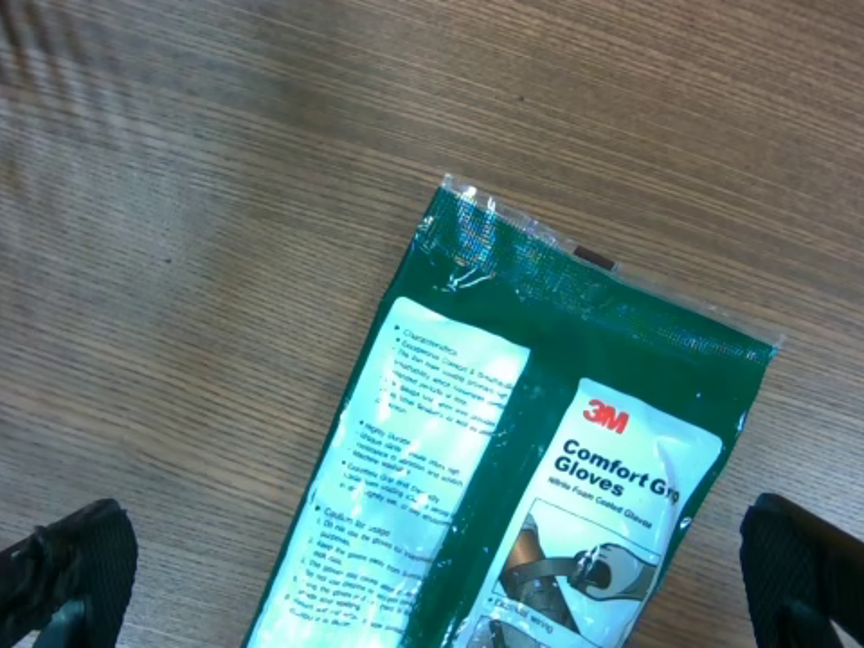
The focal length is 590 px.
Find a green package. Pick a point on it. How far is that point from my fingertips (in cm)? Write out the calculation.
Where the fingertips would meet: pixel (433, 532), depth ≈ 9.5 cm
Green package: pixel (551, 395), depth ≈ 20.8 cm
Forward = object depth − fingertip depth = 20.8 − 9.5 = 11.3 cm
Right of the fingertips ≈ 4.1 cm
Down from the fingertips ≈ -0.9 cm
Straight-line distance = √(forward² + right² + down²) = √(11.3² + 4.1² + (-0.9)²) = 12.1 cm
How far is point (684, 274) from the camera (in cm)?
22.3
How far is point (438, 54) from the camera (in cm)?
21.6
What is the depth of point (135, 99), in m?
0.209
